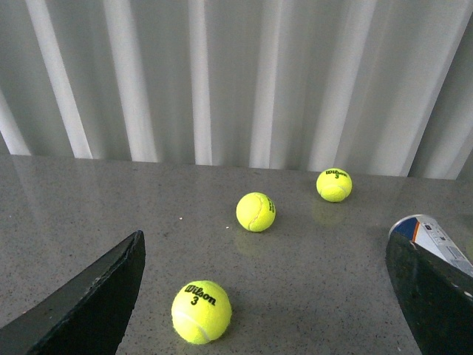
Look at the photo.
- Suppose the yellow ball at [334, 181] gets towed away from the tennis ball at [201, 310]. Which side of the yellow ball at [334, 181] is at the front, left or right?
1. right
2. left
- 1. right
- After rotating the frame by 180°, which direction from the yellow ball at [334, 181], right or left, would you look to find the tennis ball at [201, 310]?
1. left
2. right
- 2. right
